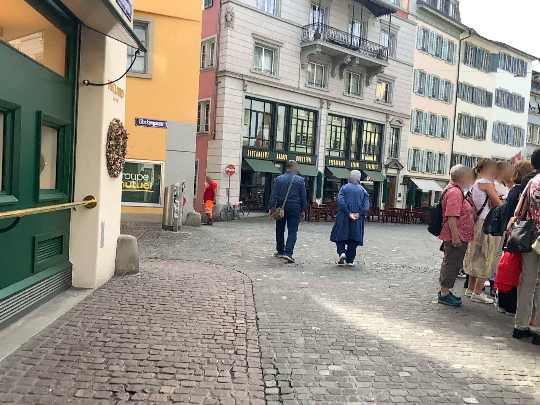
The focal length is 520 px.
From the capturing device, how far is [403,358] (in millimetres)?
3984

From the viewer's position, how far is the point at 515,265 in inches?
181

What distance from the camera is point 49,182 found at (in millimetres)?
4847

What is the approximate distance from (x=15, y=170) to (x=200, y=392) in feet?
7.74

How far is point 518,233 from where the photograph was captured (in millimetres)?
4537

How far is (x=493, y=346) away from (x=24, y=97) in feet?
14.3

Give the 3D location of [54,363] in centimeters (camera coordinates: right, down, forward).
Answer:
(-147, 110, 350)

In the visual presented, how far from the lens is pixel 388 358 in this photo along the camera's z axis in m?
3.98

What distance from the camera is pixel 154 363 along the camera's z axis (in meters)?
3.67

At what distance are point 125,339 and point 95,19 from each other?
8.81ft

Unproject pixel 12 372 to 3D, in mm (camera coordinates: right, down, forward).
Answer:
(-1641, 1088, 3264)

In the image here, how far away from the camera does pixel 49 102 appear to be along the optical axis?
4795 mm

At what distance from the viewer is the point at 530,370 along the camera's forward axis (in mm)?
3789

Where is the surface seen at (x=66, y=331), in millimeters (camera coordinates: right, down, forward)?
(-1648, 1045, 4160)

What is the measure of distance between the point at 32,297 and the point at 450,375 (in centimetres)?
344

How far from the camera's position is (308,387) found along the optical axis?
3395mm
